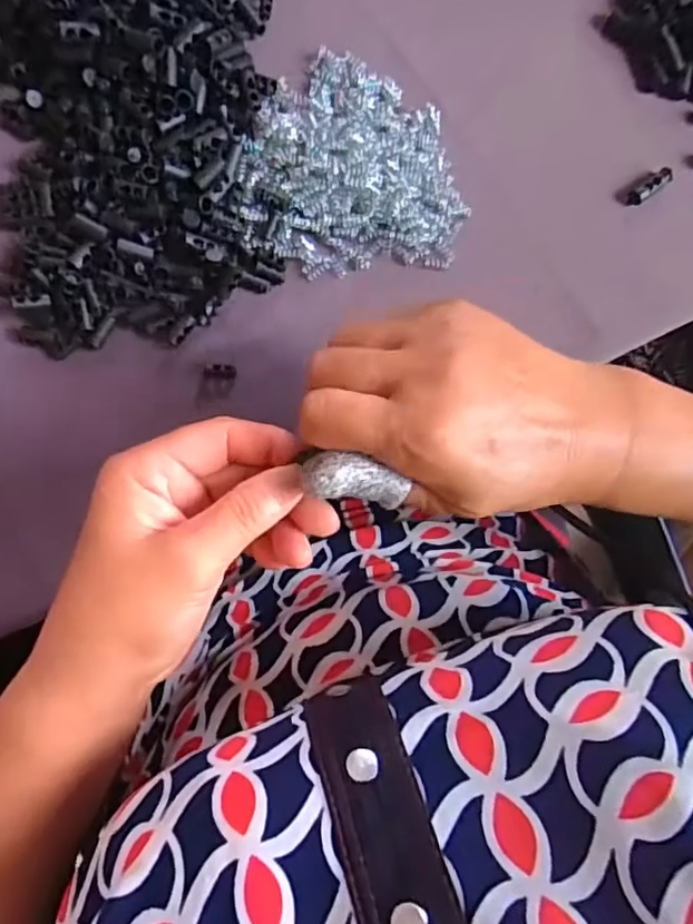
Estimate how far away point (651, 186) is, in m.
0.345
